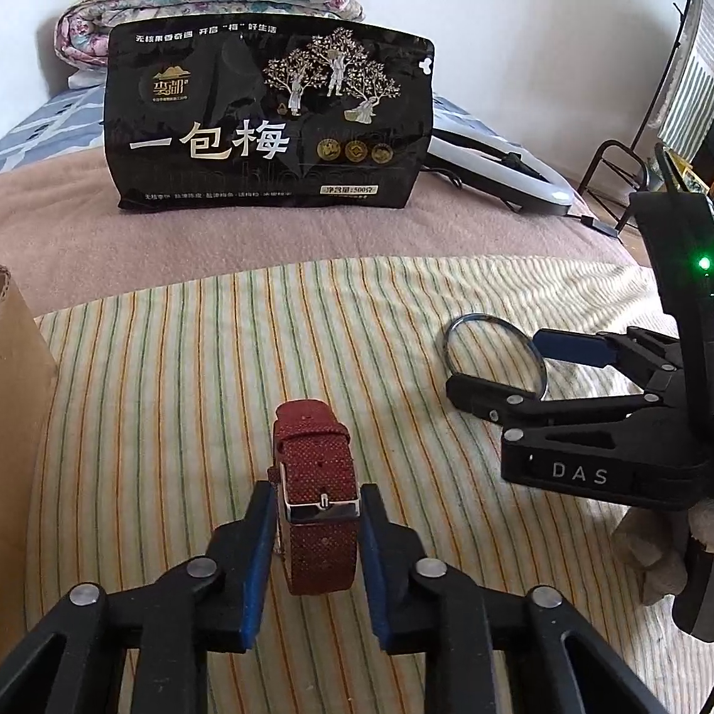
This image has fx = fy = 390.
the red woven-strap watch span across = 2.1cm
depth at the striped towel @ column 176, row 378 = 17.1cm
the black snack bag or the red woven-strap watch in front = The red woven-strap watch
